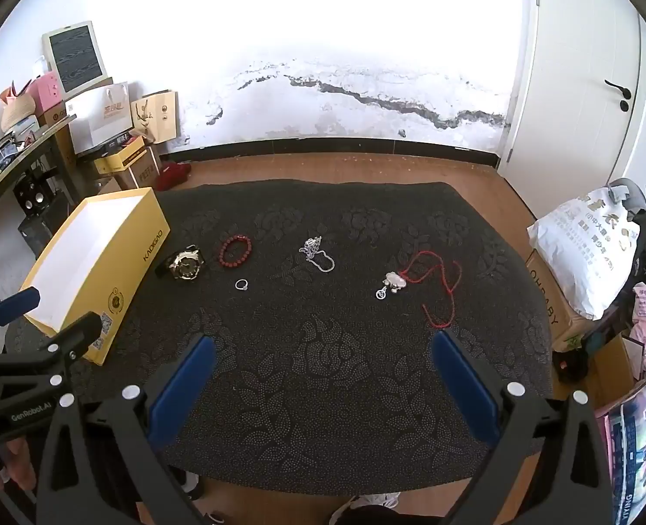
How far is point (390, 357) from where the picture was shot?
12.15 inches

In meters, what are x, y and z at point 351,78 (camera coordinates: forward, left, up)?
(1.289, -0.163, 1.083)

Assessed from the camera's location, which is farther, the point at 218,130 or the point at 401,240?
the point at 218,130

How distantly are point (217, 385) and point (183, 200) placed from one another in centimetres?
45.0

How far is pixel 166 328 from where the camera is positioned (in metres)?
0.336

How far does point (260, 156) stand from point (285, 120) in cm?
30.1

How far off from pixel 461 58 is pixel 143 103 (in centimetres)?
201.4

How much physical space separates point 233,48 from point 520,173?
1.941 meters

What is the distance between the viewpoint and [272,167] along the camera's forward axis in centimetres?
154.1

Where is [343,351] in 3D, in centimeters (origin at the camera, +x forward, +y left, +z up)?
(31.8, -2.6, -11.0)

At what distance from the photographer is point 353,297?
0.371m

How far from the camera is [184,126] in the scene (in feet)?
4.858

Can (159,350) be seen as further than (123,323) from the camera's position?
No

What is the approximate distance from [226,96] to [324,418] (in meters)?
1.751

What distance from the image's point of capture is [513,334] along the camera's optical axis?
310mm

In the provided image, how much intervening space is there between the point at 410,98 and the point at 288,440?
174.0 cm

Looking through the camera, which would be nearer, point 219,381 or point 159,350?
point 219,381

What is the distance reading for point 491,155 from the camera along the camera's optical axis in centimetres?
153.8

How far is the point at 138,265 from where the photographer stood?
1.250 feet

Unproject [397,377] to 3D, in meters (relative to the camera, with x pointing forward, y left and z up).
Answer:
(0.290, -0.089, -0.138)

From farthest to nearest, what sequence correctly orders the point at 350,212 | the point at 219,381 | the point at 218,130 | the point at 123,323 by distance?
1. the point at 218,130
2. the point at 350,212
3. the point at 123,323
4. the point at 219,381

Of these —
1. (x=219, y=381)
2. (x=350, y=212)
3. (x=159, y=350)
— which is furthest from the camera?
(x=350, y=212)

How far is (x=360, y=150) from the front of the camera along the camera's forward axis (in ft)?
5.360
